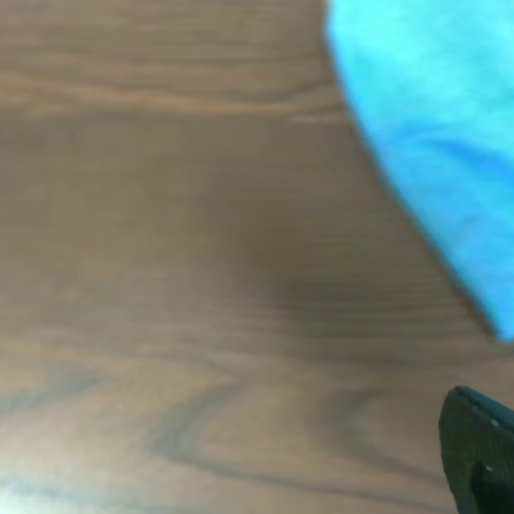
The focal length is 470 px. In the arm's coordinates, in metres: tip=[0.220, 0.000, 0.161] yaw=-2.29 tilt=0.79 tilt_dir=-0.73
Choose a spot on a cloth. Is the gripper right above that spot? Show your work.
Cloth: at (490, 123)
Spot straight below the gripper: (205, 429)
Offset right in the image ≈ 0.188 m
Offset up in the image ≈ 0.190 m
Image right, in the arm's axes = (cos(yaw), sin(yaw)) = (cos(-2.29), sin(-2.29)) = (-0.659, -0.752)
Image up, in the arm's axes = (-sin(yaw), cos(yaw)) = (0.752, -0.659)
Move = offset right × image right + offset up × image up = 0.188 × (-0.659, -0.752) + 0.190 × (0.752, -0.659) = (0.019, -0.267) m
Goal = tip + move = (0.220, 0.000) + (0.019, -0.267) = (0.239, -0.267) m
Length of the move = √(0.019² + (-0.267)²) = 0.268 m
Lined up (within 0.02 m)? 0.268 ≥ 0.02, so no
